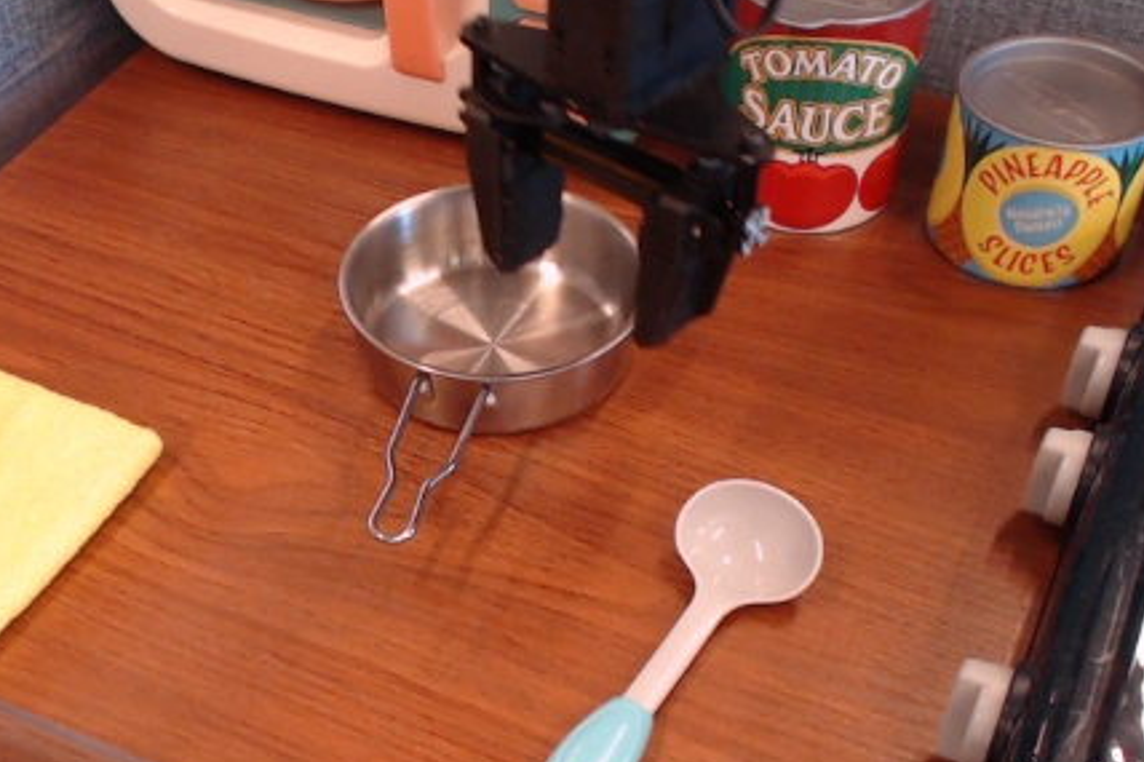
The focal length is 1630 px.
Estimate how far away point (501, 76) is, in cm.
45.0
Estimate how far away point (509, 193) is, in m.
0.46
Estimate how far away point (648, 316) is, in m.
0.44
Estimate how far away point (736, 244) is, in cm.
41.3
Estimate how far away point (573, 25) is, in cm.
40.7
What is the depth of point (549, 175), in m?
0.47
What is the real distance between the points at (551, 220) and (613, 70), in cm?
8.1
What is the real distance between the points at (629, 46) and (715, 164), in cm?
3.8
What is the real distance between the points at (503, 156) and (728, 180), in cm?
6.9
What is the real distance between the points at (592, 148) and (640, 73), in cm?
3.2
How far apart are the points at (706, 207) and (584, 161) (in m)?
0.04
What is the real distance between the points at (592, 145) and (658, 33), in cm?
4.0
